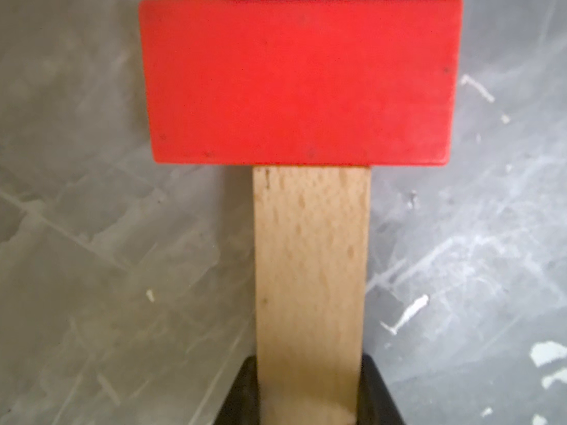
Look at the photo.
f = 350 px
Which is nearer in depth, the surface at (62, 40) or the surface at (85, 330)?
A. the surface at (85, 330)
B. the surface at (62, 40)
B
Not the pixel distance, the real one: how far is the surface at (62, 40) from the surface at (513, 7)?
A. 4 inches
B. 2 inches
A
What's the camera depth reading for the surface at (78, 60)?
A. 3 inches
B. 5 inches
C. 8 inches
A
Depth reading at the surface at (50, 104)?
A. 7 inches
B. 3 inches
B
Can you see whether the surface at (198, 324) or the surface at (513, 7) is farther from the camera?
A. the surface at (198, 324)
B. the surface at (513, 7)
A
